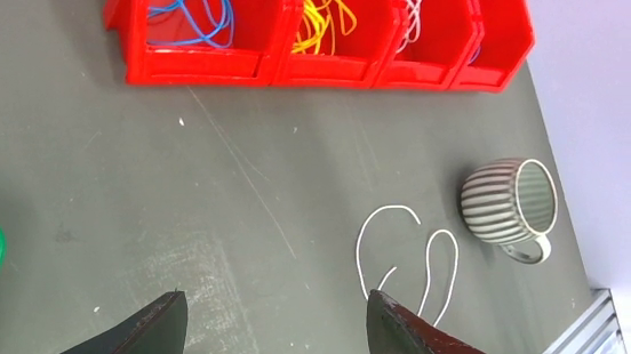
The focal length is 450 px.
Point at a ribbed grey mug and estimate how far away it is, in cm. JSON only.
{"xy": [510, 195], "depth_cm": 47.9}
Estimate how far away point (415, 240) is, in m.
0.49
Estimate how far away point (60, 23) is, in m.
0.32
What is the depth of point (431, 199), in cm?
51.7
